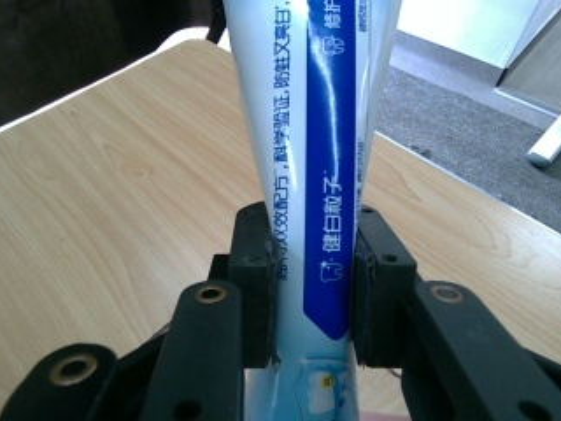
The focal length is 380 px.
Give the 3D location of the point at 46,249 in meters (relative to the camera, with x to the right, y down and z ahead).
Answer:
(-0.197, 0.033, 0.315)

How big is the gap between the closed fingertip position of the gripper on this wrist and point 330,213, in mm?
30

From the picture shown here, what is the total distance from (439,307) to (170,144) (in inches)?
14.13

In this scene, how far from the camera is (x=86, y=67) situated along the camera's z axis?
109.8 cm

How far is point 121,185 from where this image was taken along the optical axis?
356mm

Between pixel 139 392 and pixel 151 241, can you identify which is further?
pixel 151 241

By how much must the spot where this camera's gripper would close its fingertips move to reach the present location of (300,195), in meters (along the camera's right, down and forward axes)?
(-0.002, -0.010, -0.030)

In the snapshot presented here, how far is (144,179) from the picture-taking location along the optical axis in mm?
360

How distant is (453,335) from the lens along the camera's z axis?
60 millimetres

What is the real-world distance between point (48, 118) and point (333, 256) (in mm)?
444

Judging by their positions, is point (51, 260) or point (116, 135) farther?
point (116, 135)

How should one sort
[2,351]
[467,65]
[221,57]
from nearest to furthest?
[2,351] < [221,57] < [467,65]

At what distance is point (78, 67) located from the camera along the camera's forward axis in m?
1.08

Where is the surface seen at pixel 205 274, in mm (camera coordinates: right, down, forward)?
(-59, 51, 300)

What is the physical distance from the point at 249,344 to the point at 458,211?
0.30m

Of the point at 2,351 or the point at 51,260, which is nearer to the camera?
the point at 2,351

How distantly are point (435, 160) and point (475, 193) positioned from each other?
895 millimetres

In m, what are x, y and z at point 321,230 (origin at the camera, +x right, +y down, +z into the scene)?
(0.009, 0.004, 0.083)

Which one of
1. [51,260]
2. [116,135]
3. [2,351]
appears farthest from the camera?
[116,135]

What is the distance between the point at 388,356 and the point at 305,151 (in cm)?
4.6

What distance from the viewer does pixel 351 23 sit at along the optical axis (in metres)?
0.08

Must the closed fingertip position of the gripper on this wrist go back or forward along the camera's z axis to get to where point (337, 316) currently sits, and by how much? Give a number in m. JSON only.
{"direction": "back", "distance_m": 0.029}

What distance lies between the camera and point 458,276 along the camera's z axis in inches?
11.74

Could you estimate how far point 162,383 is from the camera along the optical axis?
5.0 centimetres

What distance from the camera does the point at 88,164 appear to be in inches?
14.69

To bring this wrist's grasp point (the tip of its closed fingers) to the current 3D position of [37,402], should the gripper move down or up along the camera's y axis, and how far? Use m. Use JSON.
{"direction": "down", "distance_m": 0.019}

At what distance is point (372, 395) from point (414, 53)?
153.3cm
